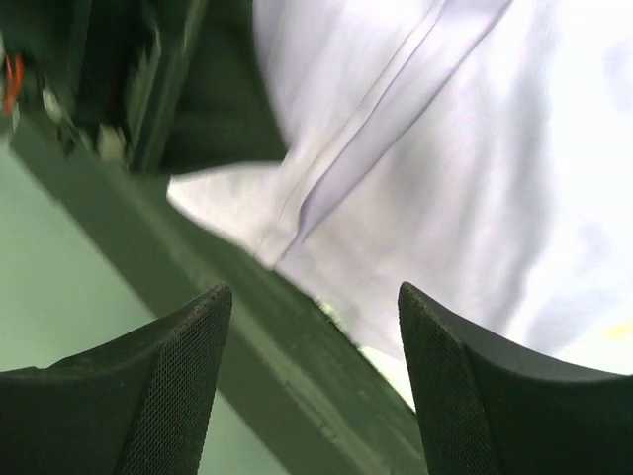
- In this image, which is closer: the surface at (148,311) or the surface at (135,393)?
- The surface at (135,393)
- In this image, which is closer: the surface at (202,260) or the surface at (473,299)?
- The surface at (473,299)
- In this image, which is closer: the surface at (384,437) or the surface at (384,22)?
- The surface at (384,22)
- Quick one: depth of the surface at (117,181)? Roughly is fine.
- 28cm
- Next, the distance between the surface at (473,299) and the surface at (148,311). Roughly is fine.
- 24cm
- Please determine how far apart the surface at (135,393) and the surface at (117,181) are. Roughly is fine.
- 24cm
